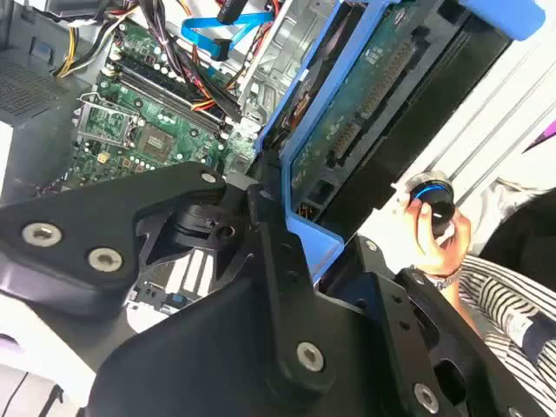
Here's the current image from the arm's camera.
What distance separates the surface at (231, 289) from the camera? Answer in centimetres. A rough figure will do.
8 centimeters
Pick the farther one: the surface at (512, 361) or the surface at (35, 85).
the surface at (512, 361)
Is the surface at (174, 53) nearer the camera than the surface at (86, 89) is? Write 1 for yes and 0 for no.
1
